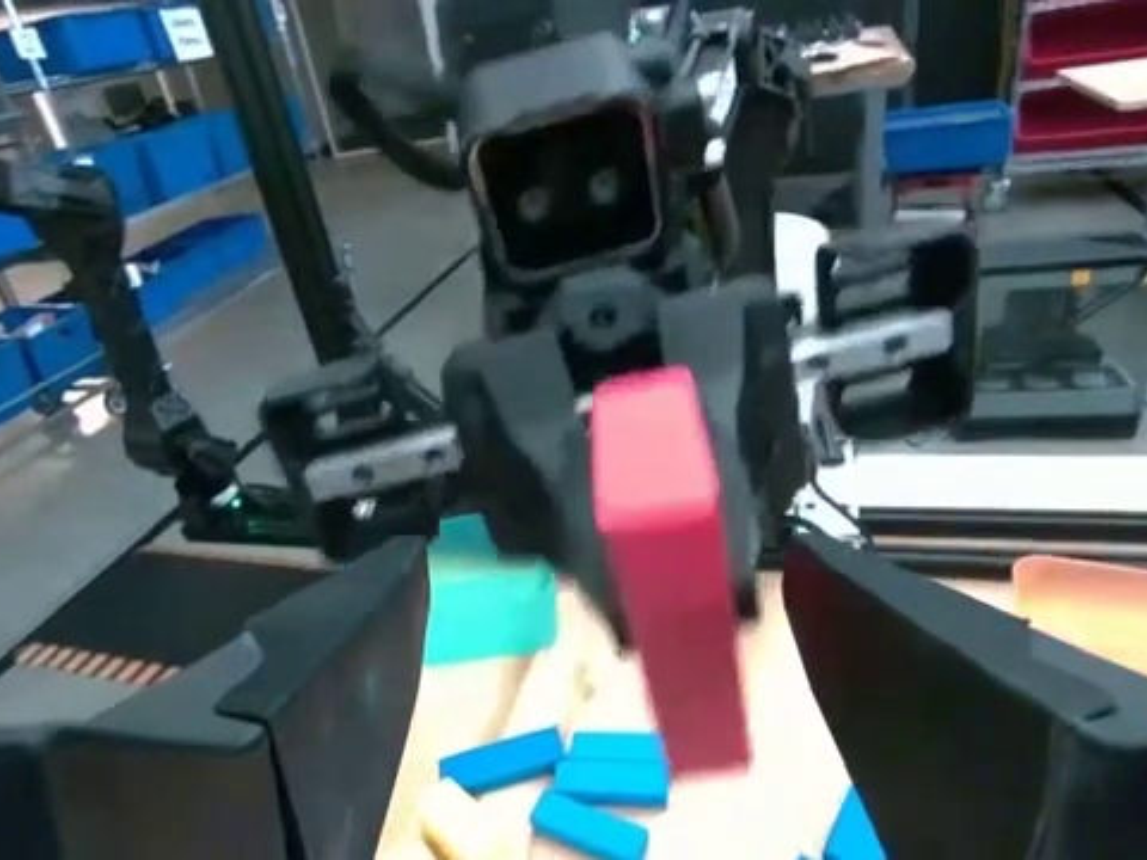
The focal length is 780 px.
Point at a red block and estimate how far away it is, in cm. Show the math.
Location: (675, 555)
Edge pixels: (615, 583), (729, 566)
Apparent size = √((729 − 615)² + (583 − 566)²) = 115 px
Physical size ≈ 1.5 cm
Distance from the camera = focal length × physical size / apparent size = 780 × 1.5 / 115 = 10.2 cm
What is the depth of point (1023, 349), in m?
2.144
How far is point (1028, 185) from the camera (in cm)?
387.9
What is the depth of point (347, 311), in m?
0.672
